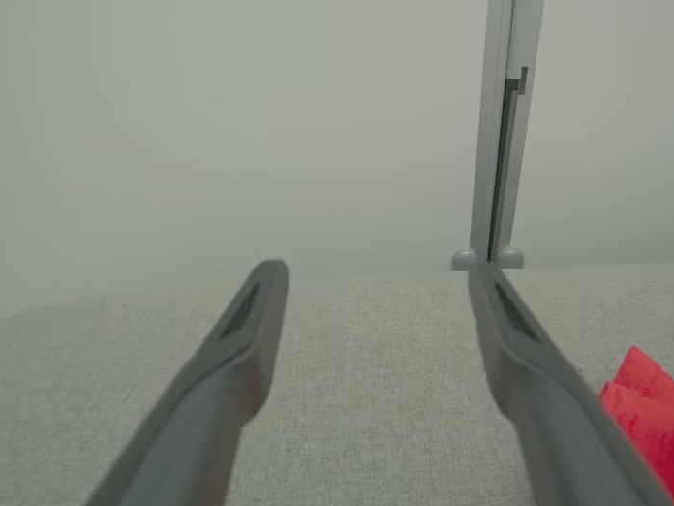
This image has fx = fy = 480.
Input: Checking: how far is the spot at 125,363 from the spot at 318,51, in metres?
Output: 0.443 meters
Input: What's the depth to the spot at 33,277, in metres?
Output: 0.809 meters
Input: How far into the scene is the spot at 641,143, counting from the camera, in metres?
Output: 0.635 meters
